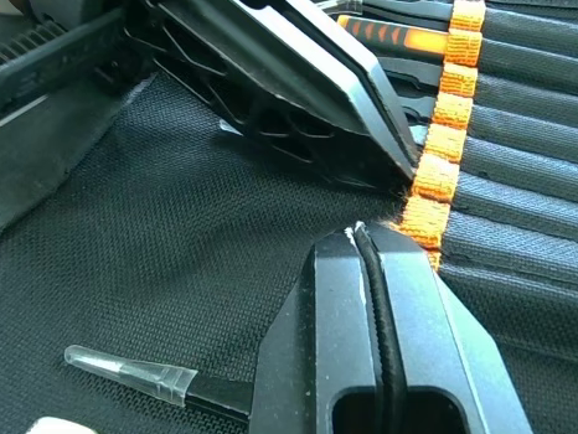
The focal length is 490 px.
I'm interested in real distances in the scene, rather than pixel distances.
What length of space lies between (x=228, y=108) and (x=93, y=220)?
45 millimetres

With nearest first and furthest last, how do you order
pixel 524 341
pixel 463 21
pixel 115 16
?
pixel 524 341 < pixel 115 16 < pixel 463 21

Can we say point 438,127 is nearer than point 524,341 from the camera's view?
No

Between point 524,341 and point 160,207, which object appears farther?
point 160,207

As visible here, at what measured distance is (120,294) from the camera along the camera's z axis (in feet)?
0.370

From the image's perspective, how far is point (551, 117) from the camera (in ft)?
0.435

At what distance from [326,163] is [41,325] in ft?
0.247

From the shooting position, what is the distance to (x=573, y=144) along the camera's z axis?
12.3cm

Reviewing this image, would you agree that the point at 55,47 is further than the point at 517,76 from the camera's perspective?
No

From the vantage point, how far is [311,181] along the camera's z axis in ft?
0.399

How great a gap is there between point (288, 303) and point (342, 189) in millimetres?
58

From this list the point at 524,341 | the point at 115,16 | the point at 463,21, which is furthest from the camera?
the point at 463,21

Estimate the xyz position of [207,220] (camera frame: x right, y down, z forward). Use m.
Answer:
(-0.020, 0.001, 0.121)

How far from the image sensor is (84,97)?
151mm

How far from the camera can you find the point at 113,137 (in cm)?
14.4

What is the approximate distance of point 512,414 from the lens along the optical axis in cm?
5.5

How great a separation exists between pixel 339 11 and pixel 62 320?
13.0cm

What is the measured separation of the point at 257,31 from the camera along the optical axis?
112 millimetres

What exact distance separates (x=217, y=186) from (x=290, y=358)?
2.80 inches

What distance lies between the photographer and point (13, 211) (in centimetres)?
12.8

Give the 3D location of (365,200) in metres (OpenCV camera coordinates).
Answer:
(0.019, -0.004, 0.121)

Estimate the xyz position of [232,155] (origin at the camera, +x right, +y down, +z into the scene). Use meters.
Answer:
(-0.015, -0.017, 0.132)

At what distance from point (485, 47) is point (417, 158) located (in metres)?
0.055
